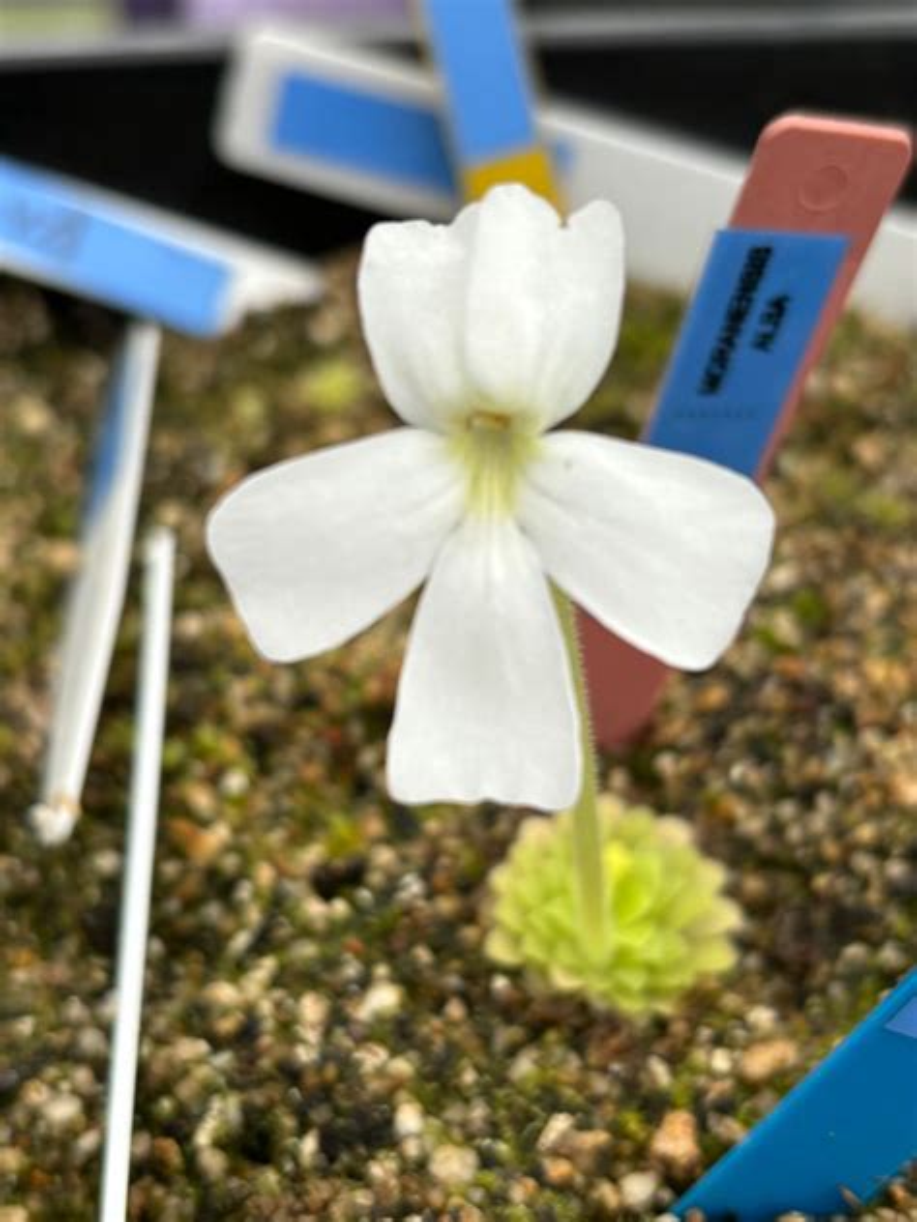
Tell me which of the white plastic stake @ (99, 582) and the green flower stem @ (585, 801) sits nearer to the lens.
green flower stem
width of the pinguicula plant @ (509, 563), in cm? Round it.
4
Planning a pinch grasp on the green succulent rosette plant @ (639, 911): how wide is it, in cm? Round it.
2
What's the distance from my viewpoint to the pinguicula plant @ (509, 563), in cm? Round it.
20
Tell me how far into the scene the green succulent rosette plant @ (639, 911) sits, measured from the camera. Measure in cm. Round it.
24
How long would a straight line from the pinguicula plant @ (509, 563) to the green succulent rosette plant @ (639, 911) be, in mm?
50
